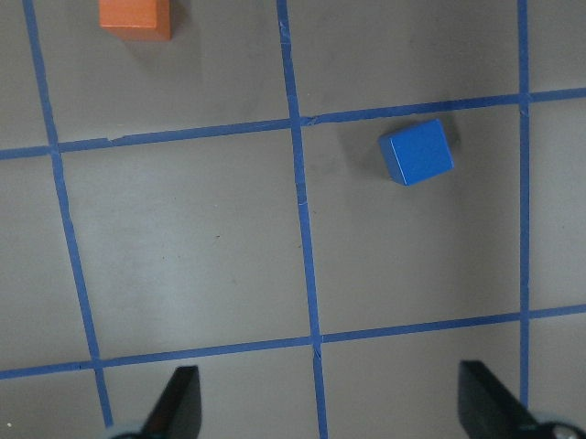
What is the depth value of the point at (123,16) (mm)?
Approx. 365 millimetres.
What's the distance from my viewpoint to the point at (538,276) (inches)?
Approx. 18.7 inches.
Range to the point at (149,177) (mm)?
Approx. 440 millimetres.
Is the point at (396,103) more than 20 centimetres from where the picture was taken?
Yes.
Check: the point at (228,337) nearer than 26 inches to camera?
Yes.
